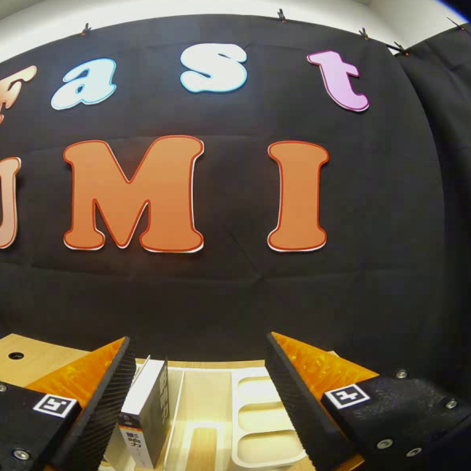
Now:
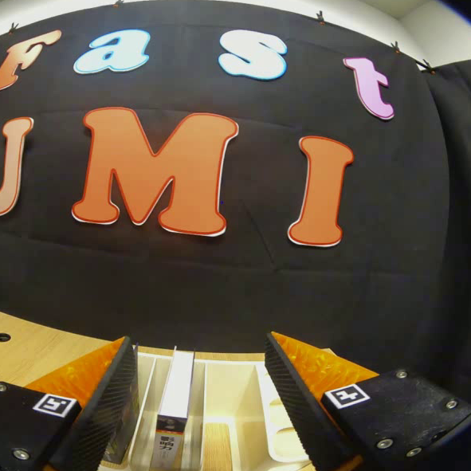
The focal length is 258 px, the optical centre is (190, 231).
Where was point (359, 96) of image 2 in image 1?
[328, 92]
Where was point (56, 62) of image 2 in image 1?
[36, 99]
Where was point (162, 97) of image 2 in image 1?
[131, 124]
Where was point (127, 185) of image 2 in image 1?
[108, 212]
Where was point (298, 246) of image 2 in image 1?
[280, 253]
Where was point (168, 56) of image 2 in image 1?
[134, 83]
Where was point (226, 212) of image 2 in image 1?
[202, 228]
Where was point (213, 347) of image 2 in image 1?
[209, 355]
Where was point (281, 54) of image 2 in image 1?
[241, 62]
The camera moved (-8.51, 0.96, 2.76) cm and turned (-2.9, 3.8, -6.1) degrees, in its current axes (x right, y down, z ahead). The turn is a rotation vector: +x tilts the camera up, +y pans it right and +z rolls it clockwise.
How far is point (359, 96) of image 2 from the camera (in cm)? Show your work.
Match in image 1: (328, 92)
Lens distortion: too large to triangulate
Depth by eye ~ 49.9 cm
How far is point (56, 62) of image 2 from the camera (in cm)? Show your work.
Match in image 1: (36, 99)
Lens distortion: too large to triangulate
Depth by eye ~ 51.7 cm
